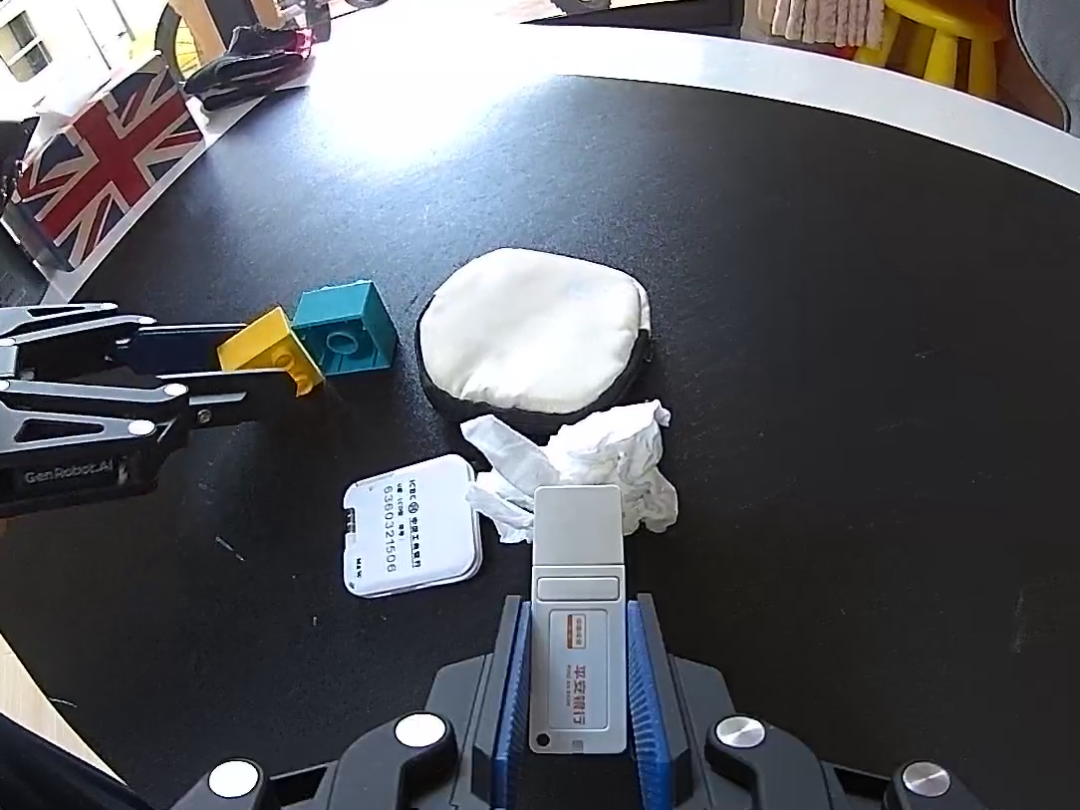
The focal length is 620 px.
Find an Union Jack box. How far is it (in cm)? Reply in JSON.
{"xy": [78, 190], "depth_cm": 31.0}
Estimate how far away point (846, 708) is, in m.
0.153
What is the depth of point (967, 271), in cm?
22.5
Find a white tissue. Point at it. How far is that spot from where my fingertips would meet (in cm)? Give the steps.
Where the fingertips would meet: pixel (577, 635), depth ~ 12.9 cm
White tissue: pixel (615, 446), depth ~ 16.5 cm
Ahead = object depth - fingertip depth = 16.5 - 12.9 = 3.6 cm
Right of the fingertips ~ 1.0 cm
Down from the fingertips ~ -4.2 cm
Distance = sqrt(ahead**2 + right**2 + down**2) = sqrt(3.6**2 + 1.0**2 + (-4.2)**2) = 5.6 cm
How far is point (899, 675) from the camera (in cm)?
15.4
